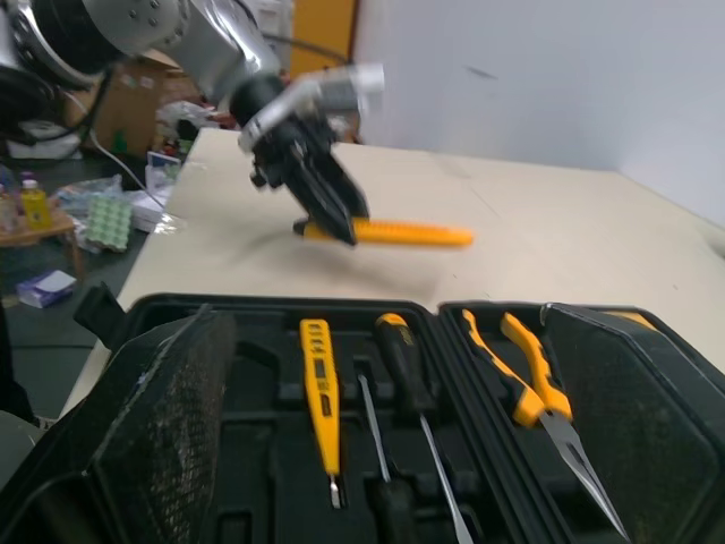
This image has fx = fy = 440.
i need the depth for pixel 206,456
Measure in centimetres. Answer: 7.5 cm
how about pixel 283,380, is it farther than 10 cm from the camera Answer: yes
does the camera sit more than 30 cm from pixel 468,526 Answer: no
